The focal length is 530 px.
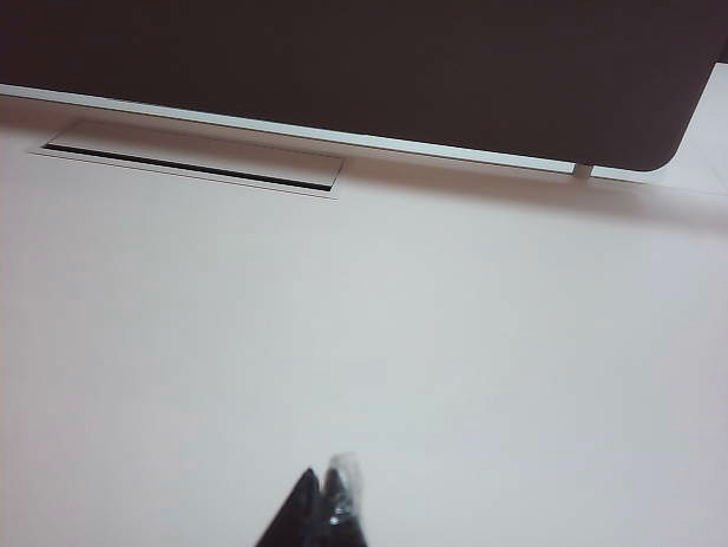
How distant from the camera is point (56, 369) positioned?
0.412m

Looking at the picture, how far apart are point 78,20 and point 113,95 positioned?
10.0 cm

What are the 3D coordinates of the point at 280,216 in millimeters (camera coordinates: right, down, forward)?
(-94, -63, 600)

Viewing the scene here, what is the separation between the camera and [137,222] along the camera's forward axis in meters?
0.575

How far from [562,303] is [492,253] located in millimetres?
94

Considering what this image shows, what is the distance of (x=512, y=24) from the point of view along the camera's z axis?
0.604 metres

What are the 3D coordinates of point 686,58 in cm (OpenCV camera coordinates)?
(36.0, -24.0, 59.3)

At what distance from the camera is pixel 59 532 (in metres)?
0.318

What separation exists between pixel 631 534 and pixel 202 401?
0.302 m

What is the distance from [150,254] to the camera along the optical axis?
0.533 meters

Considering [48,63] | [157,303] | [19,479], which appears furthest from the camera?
[48,63]

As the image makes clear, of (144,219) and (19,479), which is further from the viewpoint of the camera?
(144,219)

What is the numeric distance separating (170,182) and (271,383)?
340mm

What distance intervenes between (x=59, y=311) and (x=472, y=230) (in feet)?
1.357

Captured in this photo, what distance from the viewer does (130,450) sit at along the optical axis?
1.189ft

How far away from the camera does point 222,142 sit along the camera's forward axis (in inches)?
29.18

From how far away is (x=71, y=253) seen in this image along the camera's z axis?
0.527 m

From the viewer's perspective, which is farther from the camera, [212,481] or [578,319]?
[578,319]

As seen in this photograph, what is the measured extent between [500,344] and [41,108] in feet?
2.408

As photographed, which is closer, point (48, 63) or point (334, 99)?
point (334, 99)

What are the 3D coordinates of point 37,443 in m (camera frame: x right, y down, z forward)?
(-0.217, 0.113, 0.362)

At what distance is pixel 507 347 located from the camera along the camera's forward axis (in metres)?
0.461

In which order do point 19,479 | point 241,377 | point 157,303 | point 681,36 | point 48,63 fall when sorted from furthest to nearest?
point 48,63, point 681,36, point 157,303, point 241,377, point 19,479
